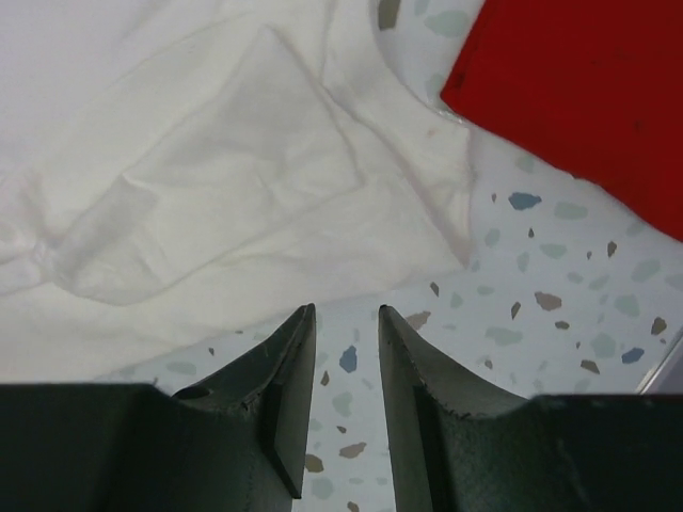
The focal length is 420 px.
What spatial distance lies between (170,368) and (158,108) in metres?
0.174

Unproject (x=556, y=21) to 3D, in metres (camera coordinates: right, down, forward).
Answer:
(0.096, -0.112, 0.193)

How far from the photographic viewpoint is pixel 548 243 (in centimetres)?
26.4

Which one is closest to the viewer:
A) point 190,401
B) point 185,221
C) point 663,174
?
point 190,401

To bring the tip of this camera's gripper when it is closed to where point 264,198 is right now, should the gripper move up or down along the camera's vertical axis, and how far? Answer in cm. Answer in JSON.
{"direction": "up", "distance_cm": 5.6}

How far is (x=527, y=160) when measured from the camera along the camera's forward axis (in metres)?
0.245

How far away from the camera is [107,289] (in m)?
0.273

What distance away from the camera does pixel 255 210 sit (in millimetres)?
255

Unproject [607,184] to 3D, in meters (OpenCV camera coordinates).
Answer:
(0.144, -0.044, 0.232)

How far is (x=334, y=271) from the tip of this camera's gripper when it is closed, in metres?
0.121

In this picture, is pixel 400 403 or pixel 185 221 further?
pixel 185 221

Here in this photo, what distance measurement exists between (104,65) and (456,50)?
19.0 centimetres

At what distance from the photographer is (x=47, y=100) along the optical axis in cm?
23.1

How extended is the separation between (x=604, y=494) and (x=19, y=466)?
0.042 meters

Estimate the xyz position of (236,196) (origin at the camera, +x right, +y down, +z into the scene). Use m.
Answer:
(-0.068, -0.039, 0.251)

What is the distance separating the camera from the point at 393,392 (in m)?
0.097

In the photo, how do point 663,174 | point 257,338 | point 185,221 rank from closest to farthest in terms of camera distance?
point 663,174 < point 185,221 < point 257,338

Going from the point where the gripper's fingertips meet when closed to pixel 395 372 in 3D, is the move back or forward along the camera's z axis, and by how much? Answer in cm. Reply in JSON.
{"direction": "back", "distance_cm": 5.5}

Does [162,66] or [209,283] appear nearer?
[162,66]

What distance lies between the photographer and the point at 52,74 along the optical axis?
0.226 m

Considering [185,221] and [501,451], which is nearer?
[501,451]

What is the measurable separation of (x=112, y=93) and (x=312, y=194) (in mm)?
123

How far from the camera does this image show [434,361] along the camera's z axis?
9.3cm

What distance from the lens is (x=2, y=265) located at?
26.5cm

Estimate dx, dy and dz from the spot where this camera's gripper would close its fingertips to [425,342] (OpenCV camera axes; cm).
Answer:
(2.0, 0.2, -4.4)

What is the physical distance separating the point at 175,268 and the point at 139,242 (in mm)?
27

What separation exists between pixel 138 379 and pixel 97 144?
0.534 feet
